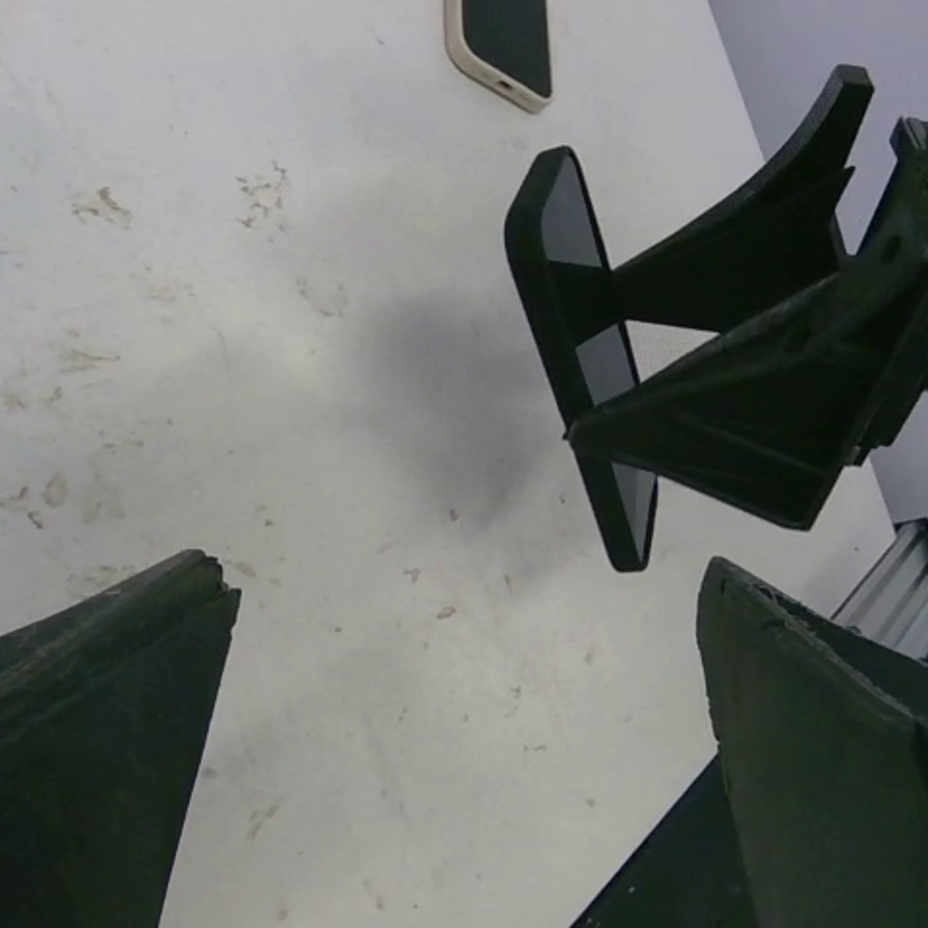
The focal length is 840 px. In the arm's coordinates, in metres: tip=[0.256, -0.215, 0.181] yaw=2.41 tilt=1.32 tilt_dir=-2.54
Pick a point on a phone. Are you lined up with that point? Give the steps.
Phone: at (497, 43)
Spot straight below the gripper: (103, 653)
Error right in the image ≈ 0.151 m
Error up in the image ≈ 0.348 m
Image right, in the arm's axes = (cos(yaw), sin(yaw)) = (cos(2.41), sin(2.41)) = (-0.744, 0.668)
Image up, in the arm's axes = (-sin(yaw), cos(yaw)) = (-0.668, -0.744)
Move = error right × image right + error up × image up = 0.151 × (-0.744, 0.668) + 0.348 × (-0.668, -0.744) = (-0.345, -0.158) m
Target = tip + move = (0.256, -0.215) + (-0.345, -0.158) = (-0.089, -0.373) m
Distance to move = √((-0.345)² + (-0.158)²) = 0.379 m
Lined up (within 0.02 m)? 0.379 ≥ 0.02, so no
